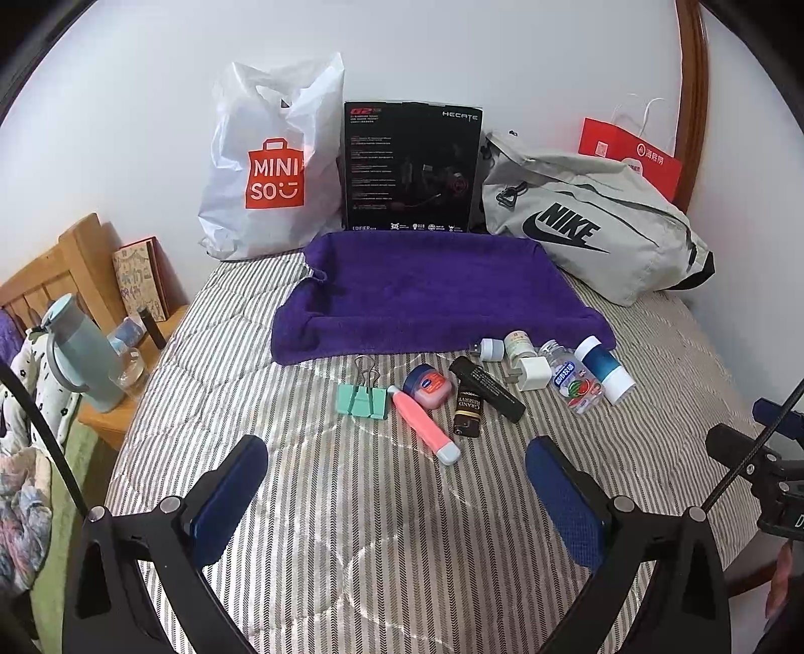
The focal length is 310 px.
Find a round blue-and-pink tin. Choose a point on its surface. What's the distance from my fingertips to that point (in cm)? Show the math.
Where the fingertips would meet: at (397, 429), depth: about 13.1 cm
Round blue-and-pink tin: at (426, 384), depth: about 26.6 cm
Ahead = object depth - fingertip depth = 26.6 - 13.1 = 13.5 cm
Right of the fingertips: about 2.5 cm
Down from the fingertips: about -0.4 cm
Distance = sqrt(ahead^2 + right^2 + down^2) = sqrt(13.5^2 + 2.5^2 + (-0.4)^2) = 13.7 cm
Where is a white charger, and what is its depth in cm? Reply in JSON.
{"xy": [530, 373], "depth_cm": 26.8}
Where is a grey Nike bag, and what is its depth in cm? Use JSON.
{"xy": [588, 226], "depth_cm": 36.5}
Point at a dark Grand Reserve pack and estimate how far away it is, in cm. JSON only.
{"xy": [469, 408], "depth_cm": 25.9}
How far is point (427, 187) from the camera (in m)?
0.448
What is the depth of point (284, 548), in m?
0.177
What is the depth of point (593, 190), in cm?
36.2
